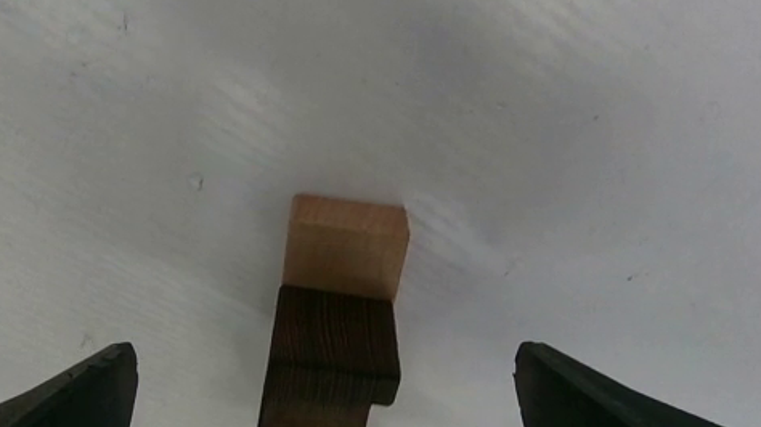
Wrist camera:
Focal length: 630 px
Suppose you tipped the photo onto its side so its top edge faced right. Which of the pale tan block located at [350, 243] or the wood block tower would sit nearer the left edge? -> The wood block tower.
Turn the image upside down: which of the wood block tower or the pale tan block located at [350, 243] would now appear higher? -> The wood block tower.
